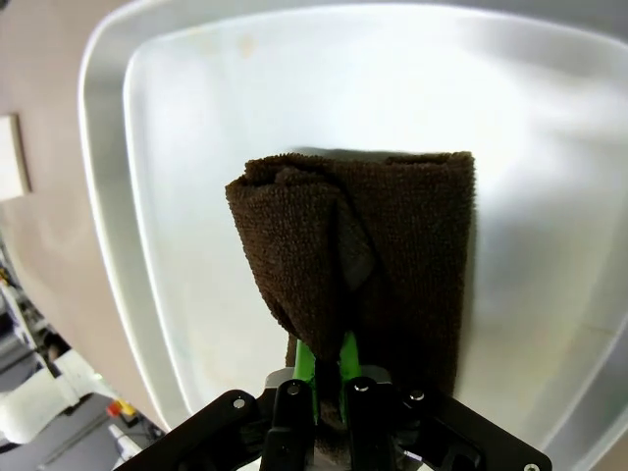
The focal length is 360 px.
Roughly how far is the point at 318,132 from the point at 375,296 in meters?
0.064

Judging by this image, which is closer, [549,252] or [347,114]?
[549,252]

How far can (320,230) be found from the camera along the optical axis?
0.108 metres

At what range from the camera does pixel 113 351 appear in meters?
0.387

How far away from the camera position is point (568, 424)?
11.7 cm

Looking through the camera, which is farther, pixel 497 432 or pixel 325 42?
pixel 325 42

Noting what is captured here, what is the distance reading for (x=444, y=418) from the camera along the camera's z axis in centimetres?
8.2

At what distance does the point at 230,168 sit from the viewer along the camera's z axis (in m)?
0.162

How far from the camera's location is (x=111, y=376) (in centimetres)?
45.3

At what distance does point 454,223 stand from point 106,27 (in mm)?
184

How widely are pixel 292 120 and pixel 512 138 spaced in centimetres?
8.2

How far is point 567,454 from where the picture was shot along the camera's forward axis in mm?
120

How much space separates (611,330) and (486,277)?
57 mm

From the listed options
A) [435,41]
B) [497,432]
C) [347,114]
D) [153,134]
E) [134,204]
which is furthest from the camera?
[134,204]

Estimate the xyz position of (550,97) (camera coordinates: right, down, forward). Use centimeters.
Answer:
(7.2, -4.4, 8.5)

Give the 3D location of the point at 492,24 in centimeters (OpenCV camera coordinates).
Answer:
(5.4, -6.6, 8.5)

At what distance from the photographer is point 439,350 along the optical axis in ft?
0.401

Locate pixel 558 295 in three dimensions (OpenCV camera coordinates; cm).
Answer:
(8.7, 1.9, 10.6)

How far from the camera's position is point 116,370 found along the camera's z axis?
16.43 inches

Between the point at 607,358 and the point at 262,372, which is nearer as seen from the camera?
the point at 607,358

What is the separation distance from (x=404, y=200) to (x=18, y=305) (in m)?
2.461

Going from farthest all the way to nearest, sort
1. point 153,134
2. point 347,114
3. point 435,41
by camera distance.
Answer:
point 153,134 → point 347,114 → point 435,41

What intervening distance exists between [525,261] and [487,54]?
0.229ft
